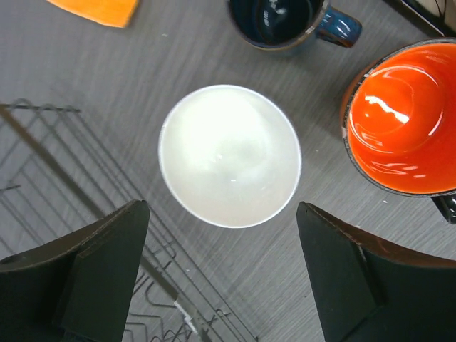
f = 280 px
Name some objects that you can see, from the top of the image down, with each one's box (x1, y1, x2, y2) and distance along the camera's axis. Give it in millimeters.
1. dark blue mug: [228, 0, 362, 54]; 232 mm
2. orange pot: [341, 38, 456, 223]; 225 mm
3. white plate: [158, 85, 301, 228]; 276 mm
4. metal wire rack: [0, 99, 258, 342]; 374 mm

